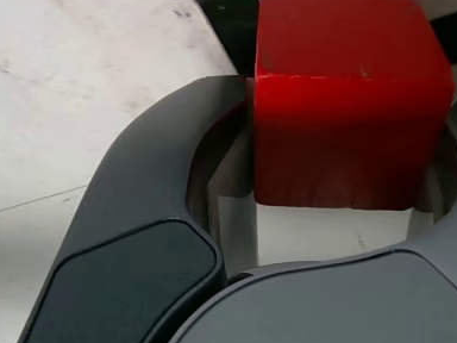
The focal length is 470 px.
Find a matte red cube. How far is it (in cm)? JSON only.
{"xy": [354, 76], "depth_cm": 8.8}
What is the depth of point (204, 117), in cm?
9.7
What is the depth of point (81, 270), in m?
0.070
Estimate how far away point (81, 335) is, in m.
0.062
